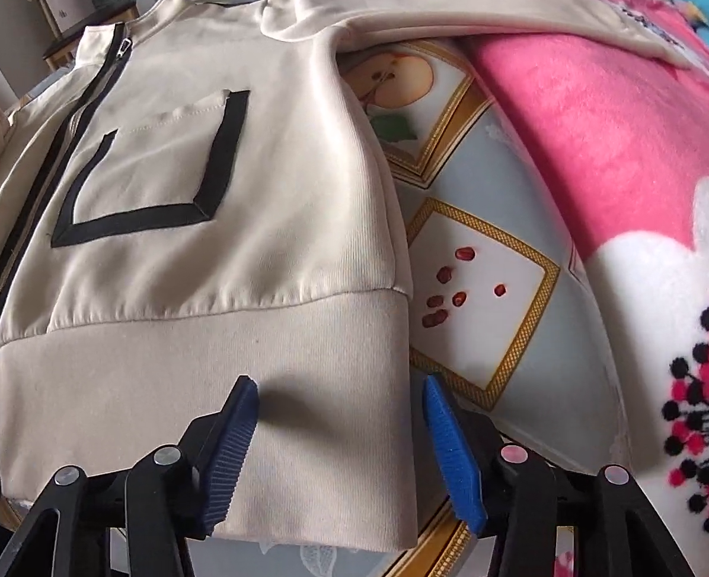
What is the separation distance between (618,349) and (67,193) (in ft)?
1.093

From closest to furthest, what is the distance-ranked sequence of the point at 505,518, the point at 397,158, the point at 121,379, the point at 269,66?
the point at 505,518 < the point at 121,379 < the point at 397,158 < the point at 269,66

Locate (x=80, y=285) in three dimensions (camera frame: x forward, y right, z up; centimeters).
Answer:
(14.2, -13.5, 0.2)

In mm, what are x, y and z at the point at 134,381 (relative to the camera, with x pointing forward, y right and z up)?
(126, -89, -38)

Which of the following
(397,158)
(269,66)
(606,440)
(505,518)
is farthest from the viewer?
(269,66)

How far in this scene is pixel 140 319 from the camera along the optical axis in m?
0.137

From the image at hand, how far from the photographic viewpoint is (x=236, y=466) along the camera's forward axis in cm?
8.7

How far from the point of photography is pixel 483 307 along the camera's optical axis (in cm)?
13.2

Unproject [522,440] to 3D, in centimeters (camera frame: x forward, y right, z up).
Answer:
(11.0, 5.9, -5.3)

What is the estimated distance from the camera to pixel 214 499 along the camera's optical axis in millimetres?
67

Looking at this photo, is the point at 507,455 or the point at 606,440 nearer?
the point at 507,455

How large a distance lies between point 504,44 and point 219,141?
0.745 ft

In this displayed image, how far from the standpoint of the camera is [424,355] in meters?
0.128

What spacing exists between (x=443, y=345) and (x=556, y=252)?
0.068 metres

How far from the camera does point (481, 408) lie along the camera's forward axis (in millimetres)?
117

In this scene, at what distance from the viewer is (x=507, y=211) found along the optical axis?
14.9 cm

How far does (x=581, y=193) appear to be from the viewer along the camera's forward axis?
0.579 ft

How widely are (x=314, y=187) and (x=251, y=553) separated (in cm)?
15.3

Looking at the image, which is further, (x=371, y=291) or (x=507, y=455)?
(x=371, y=291)

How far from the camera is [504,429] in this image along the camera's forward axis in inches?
4.42

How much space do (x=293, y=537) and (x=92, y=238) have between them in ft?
0.561

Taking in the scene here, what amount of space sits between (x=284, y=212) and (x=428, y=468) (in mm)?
119

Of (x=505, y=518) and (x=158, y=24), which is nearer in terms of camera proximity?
(x=505, y=518)
